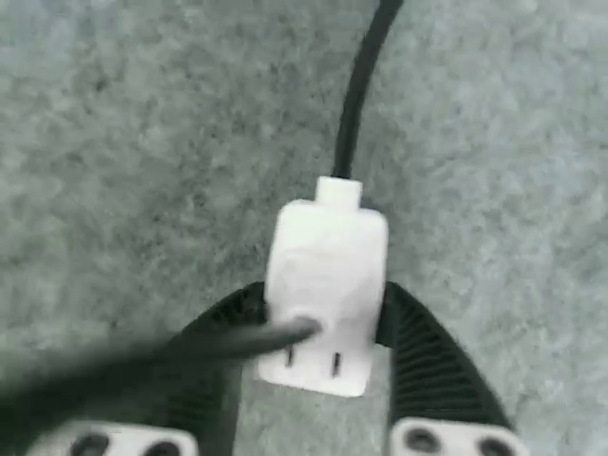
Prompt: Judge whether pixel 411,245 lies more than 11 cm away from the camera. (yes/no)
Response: yes

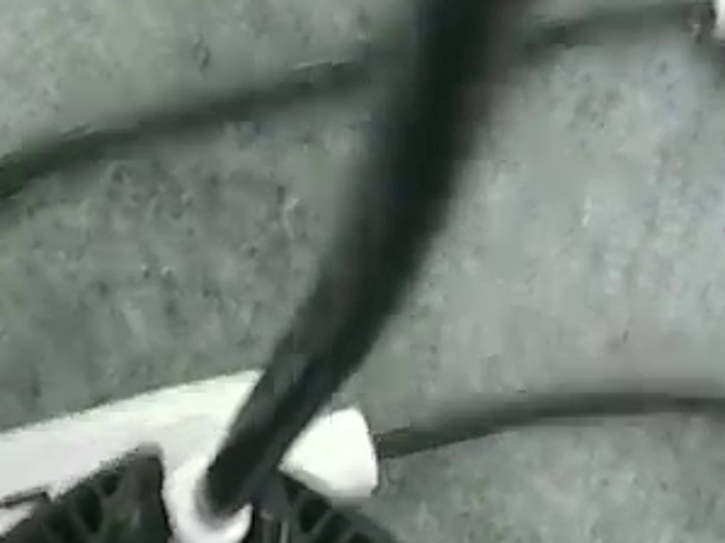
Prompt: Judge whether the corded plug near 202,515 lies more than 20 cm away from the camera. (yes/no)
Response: no

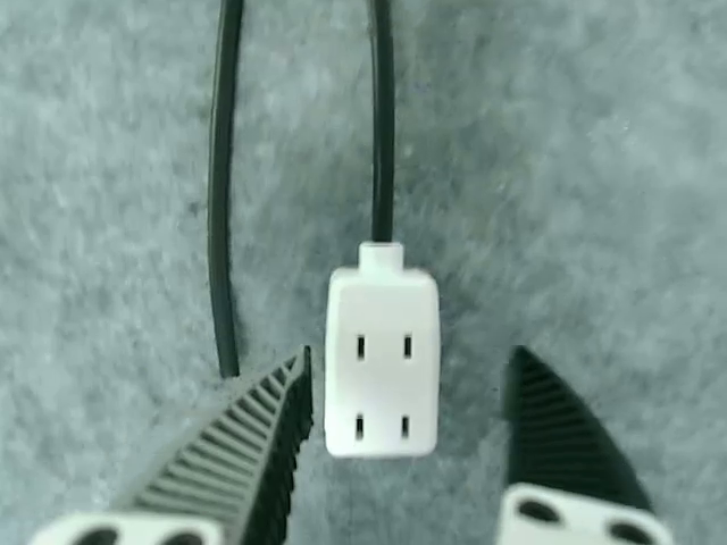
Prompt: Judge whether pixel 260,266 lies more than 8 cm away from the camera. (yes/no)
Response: yes

